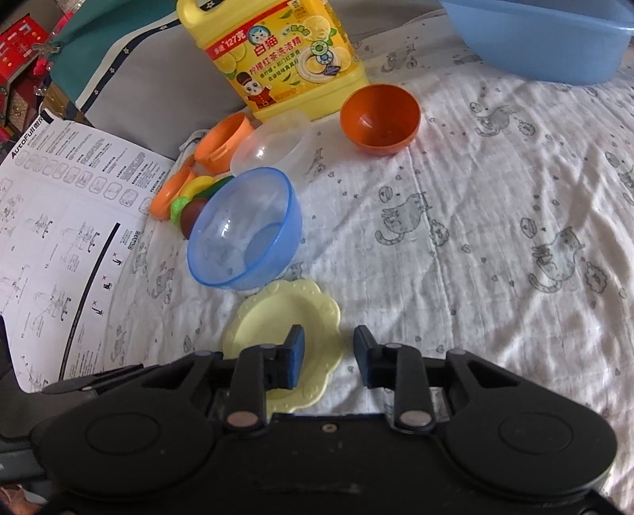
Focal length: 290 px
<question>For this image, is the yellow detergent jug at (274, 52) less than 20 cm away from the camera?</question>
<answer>no</answer>
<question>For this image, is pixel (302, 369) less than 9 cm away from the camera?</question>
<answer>no</answer>
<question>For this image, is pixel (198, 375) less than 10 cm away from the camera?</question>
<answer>yes</answer>
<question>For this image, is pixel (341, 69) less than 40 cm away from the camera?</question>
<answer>yes</answer>
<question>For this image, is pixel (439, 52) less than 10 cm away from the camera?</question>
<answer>no</answer>
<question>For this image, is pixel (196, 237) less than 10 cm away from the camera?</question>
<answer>no</answer>
